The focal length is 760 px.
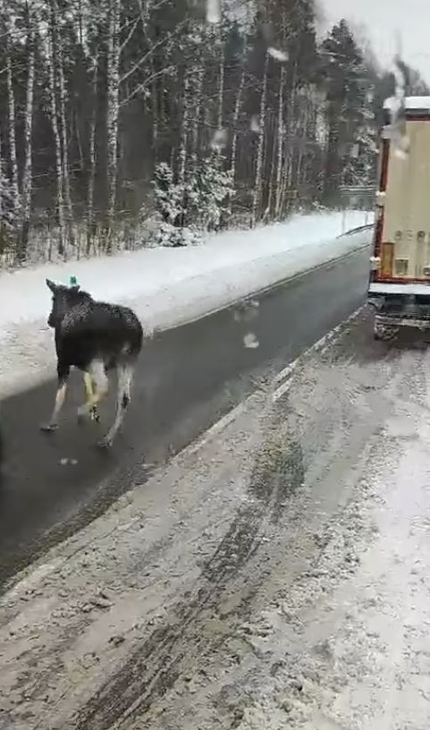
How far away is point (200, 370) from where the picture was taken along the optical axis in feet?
32.5

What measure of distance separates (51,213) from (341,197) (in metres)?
27.4

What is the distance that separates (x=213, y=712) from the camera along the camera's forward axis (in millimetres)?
3383

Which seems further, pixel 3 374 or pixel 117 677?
pixel 3 374

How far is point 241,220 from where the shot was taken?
113 feet

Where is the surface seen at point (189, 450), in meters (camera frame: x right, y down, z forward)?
(-0.23, 0.78, 6.91)

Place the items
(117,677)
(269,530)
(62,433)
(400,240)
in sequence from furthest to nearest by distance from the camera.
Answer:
(400,240), (62,433), (269,530), (117,677)

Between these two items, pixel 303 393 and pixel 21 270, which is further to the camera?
pixel 21 270

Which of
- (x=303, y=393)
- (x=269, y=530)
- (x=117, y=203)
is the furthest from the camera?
(x=117, y=203)

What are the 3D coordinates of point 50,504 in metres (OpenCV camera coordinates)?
(-1.22, 1.03, 5.60)

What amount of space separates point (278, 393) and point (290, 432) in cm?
146

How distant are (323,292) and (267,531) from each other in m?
12.8

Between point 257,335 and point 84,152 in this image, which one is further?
point 84,152

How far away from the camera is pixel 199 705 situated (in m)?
3.43

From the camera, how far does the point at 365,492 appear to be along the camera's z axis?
602 centimetres

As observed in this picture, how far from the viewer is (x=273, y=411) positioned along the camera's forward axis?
26.7 feet

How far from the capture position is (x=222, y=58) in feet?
95.6

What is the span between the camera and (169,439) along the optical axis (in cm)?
719

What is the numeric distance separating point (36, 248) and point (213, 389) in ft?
46.6

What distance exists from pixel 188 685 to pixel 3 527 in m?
2.14

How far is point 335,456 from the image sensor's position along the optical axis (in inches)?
268

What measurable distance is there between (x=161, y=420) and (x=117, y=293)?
8.67 metres

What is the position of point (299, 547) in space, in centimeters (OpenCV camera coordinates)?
(56, 122, 504)
